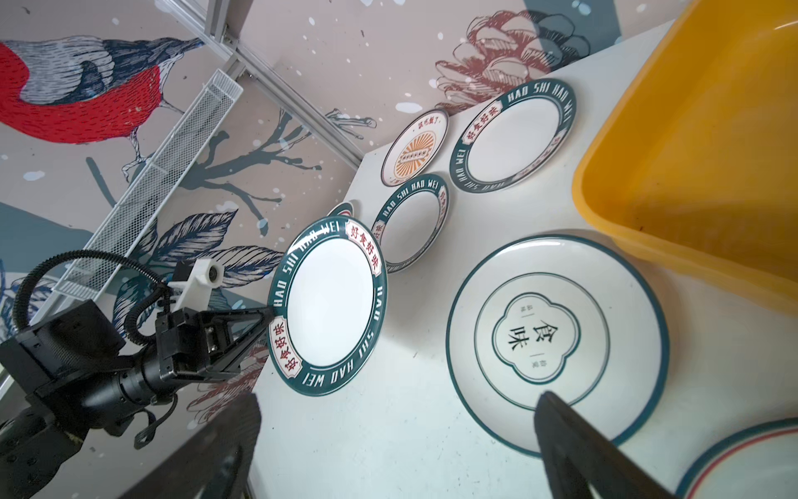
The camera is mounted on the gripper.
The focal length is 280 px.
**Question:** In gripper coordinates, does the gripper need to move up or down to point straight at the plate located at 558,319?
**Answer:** down

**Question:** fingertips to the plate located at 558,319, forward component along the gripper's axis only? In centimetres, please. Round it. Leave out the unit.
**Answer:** 14

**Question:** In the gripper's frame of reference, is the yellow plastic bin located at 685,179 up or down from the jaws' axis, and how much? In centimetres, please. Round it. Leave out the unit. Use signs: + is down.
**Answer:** -3

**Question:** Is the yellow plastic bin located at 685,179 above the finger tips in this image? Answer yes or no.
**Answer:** Yes.

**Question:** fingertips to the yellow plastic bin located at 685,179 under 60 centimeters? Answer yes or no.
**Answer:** Yes.

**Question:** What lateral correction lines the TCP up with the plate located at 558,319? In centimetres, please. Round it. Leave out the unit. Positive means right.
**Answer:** 15

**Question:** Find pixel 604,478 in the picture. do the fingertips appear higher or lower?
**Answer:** Higher.

